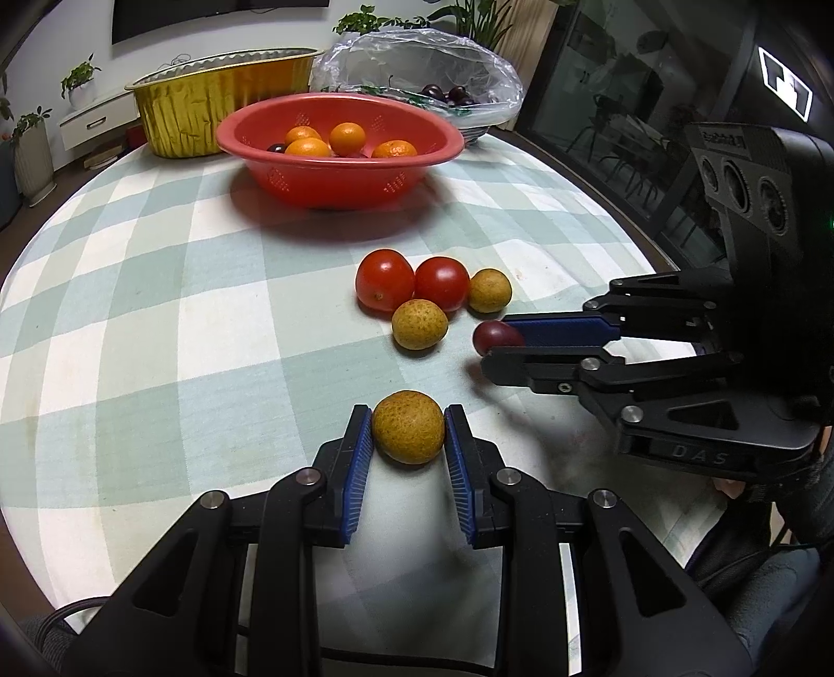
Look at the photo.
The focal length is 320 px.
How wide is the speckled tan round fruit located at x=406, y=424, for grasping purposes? ~2.6cm
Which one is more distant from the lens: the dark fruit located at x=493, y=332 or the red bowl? the red bowl
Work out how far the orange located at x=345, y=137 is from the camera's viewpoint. ~25.3cm
